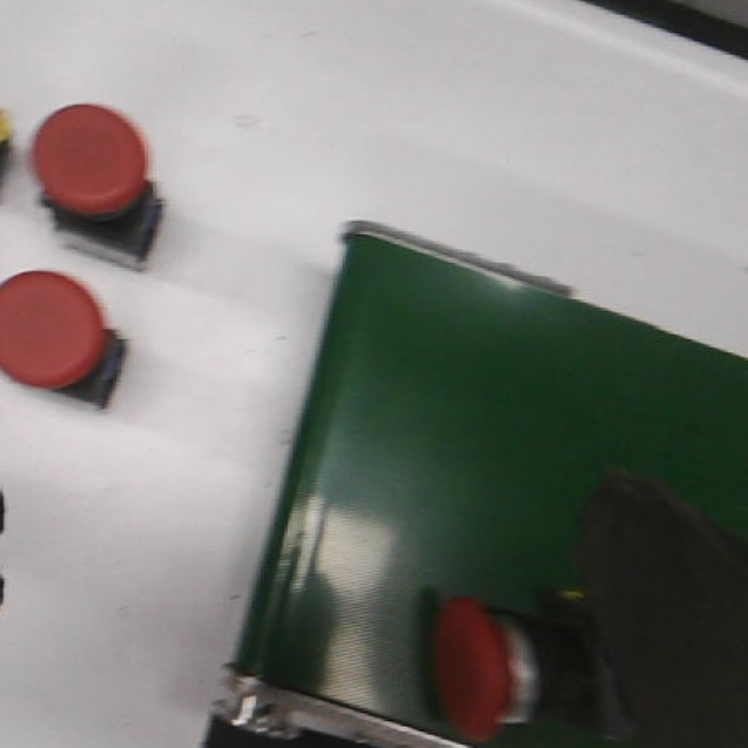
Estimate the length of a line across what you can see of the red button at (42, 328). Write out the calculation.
Actual size ≈ 3.7 cm
Opposite edges: (17, 277), (69, 382)
Apparent size = √((69 - 17)² + (382 - 277)²) = 117 px
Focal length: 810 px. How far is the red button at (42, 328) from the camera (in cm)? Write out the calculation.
Distance = focal length × actual size / apparent size = 810 × 3.7 / 117 = 25.6 cm
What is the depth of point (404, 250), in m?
0.278
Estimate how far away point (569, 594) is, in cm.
26.0
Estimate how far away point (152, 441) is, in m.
0.322
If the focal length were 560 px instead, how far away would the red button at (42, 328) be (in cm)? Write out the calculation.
Distance = focal length × actual size / apparent size = 560 × 3.7 / 117 = 17.7 cm
